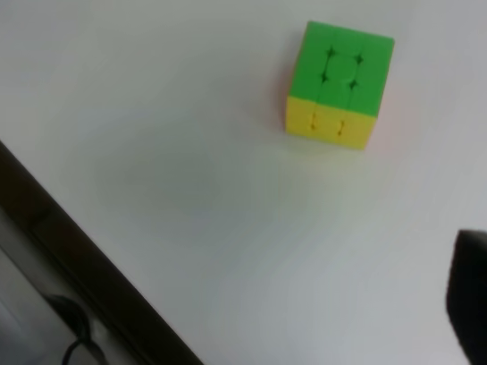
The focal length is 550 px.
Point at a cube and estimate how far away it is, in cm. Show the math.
Location: (341, 67)
Edges: (324, 141), (350, 29)
Span in the image = √((350 − 324)² + (141 − 29)²) = 115 px
Physical span ≈ 7.1 cm
Distance from the camera = focal length × physical span ÷ span in the image = 550 × 7.1 ÷ 115 = 34.0 cm
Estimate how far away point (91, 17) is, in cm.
39.6
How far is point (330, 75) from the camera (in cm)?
31.6
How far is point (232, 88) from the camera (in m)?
0.378
